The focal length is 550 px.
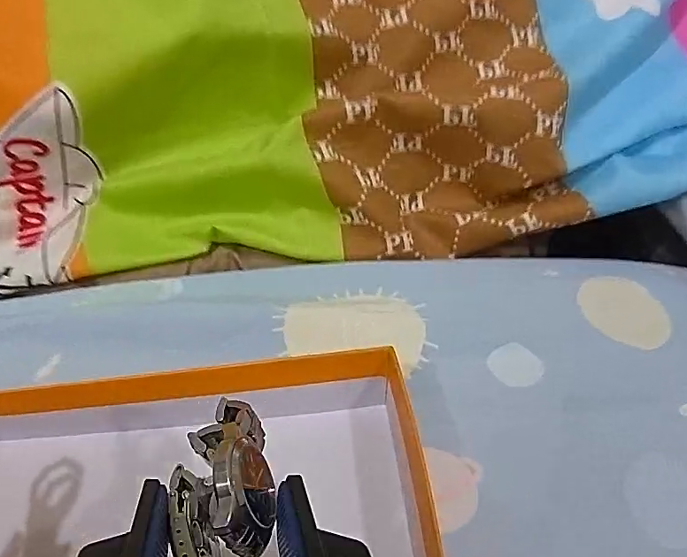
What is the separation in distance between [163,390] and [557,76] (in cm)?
25.8

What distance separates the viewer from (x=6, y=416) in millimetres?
188

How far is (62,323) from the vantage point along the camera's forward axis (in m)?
0.253

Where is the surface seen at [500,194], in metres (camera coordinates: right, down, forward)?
(0.088, -0.048, 0.294)

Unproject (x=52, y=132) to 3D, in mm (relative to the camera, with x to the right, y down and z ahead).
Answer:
(-162, -91, 277)

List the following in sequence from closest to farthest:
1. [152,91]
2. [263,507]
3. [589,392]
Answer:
[263,507] → [589,392] → [152,91]

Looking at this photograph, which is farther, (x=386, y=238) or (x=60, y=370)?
(x=386, y=238)

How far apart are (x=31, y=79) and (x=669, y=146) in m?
0.374

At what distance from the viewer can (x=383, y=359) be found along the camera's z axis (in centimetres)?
19.8

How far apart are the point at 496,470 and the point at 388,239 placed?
14.3 cm

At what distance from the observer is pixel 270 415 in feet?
0.668

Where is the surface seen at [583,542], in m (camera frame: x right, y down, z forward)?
(0.087, 0.084, 0.160)

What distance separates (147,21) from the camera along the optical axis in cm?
26.6

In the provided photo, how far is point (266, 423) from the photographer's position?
203 mm

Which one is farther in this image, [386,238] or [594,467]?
[386,238]

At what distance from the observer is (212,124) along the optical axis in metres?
0.294

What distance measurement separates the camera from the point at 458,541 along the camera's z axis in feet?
0.540

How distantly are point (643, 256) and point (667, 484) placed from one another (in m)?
0.166

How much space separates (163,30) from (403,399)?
22.8cm

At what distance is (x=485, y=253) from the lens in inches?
11.73

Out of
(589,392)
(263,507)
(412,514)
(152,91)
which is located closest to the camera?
(263,507)

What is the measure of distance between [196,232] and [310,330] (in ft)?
0.319

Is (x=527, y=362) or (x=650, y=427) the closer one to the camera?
(x=650, y=427)
